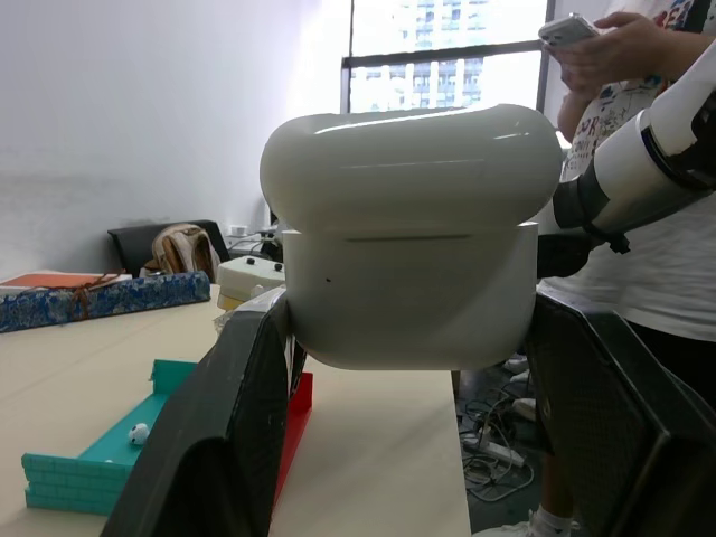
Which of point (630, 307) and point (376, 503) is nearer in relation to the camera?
point (376, 503)

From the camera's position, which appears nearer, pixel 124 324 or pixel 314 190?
pixel 314 190

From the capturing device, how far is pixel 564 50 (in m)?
0.665

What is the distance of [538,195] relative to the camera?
0.073 m

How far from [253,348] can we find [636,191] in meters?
0.301

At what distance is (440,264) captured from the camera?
3.30 inches

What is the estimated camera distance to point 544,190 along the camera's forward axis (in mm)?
73

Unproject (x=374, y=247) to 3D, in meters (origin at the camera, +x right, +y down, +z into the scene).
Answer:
(0.004, -0.005, 0.084)

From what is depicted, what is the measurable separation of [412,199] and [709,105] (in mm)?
254

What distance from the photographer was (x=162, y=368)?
417 mm

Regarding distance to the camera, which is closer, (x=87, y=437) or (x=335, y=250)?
(x=335, y=250)

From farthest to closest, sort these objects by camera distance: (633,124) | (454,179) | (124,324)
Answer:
(124,324), (633,124), (454,179)

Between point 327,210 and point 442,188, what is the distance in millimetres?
20

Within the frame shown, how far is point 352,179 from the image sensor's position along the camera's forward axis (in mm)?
72

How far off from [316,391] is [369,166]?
1.308 ft

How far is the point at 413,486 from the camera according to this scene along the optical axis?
0.310m

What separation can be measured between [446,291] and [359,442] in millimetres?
304

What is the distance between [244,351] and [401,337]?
0.105ft

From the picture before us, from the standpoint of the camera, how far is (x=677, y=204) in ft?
0.929

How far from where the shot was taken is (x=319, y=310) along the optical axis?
0.090 metres

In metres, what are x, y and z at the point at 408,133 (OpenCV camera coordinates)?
(0.009, -0.022, 0.071)

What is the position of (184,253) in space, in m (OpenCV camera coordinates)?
(-0.453, -0.051, 1.182)

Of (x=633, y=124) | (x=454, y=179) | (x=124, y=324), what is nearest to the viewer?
(x=454, y=179)
